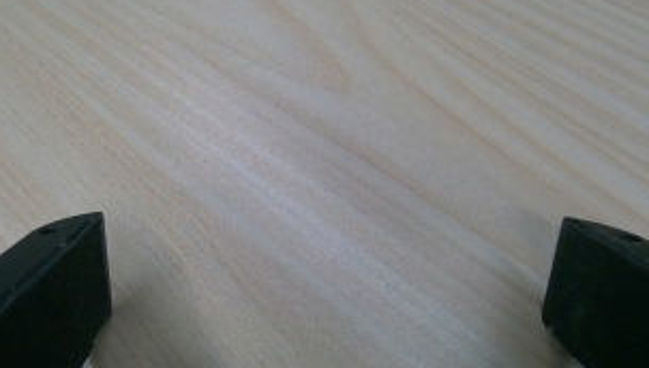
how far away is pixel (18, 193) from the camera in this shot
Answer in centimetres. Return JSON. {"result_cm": 10.5}
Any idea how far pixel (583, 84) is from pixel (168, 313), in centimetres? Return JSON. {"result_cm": 12.4}
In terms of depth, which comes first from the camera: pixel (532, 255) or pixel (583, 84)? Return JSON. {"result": "pixel (532, 255)"}
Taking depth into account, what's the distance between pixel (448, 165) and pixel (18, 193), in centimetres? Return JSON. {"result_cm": 10.5}
